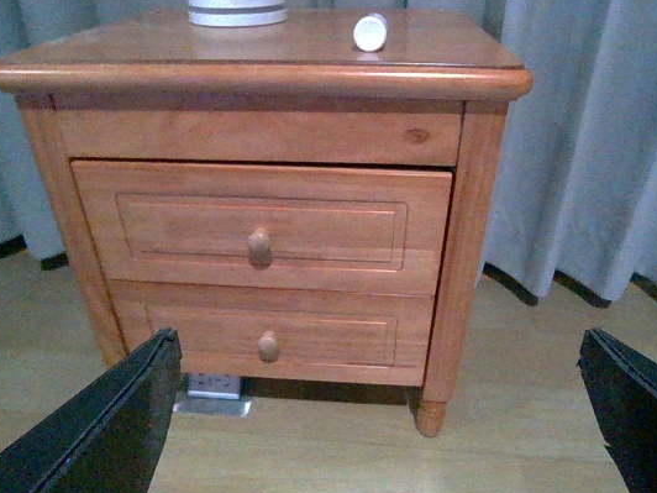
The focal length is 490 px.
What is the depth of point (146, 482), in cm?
8.7
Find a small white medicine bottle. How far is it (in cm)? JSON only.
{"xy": [371, 32], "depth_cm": 46.2}
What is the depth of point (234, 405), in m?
0.743
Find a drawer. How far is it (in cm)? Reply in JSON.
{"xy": [261, 230], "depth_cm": 51.7}
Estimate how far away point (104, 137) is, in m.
0.482
